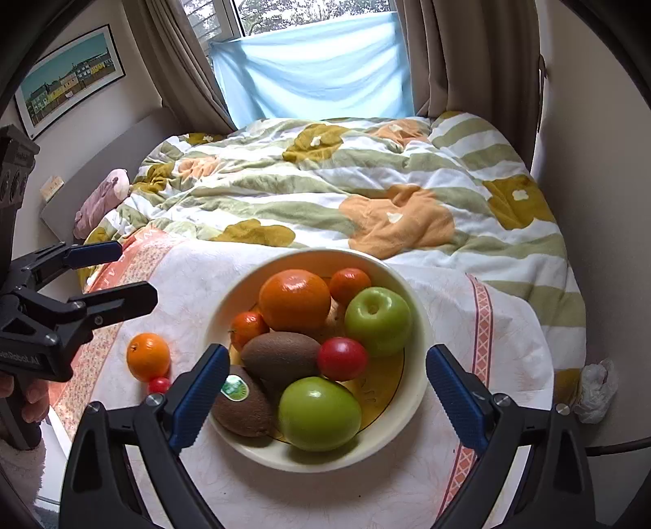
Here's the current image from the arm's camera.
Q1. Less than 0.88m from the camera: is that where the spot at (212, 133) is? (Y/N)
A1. N

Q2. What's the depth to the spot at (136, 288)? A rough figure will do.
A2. I'd estimate 0.10m.

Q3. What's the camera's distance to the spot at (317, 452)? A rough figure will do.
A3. Maybe 0.14m.

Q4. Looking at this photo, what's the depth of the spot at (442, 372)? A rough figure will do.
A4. Around 0.09m.

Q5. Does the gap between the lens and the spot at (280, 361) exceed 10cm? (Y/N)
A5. Y

